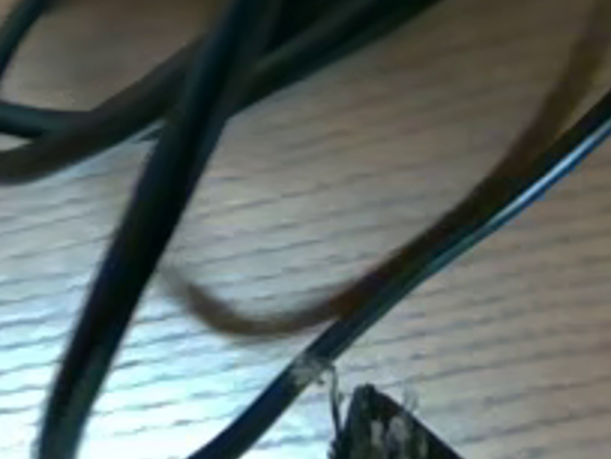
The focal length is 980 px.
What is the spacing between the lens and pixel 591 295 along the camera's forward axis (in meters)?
0.176

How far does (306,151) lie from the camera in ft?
0.546

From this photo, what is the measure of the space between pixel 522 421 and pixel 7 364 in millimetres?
88

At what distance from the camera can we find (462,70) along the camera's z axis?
16.7 centimetres

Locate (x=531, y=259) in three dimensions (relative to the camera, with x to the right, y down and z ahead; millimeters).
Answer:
(36, 4, 174)

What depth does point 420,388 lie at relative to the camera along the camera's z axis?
17.6 centimetres

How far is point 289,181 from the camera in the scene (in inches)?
6.57

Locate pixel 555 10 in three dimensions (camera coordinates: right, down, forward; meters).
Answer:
(0.039, -0.036, 0.167)

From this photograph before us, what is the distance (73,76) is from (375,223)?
5.6 cm

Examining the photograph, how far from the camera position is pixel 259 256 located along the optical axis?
0.169 metres

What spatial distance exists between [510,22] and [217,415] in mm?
82

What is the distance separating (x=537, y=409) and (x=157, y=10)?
9.2cm

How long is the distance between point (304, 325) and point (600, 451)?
0.053 meters

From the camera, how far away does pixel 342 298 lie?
17.2 cm

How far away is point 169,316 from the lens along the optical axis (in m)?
0.168

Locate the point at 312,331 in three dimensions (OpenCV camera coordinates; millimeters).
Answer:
(0, 17, 172)

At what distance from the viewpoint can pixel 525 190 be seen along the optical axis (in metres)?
0.169

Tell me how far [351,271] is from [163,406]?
0.040 meters
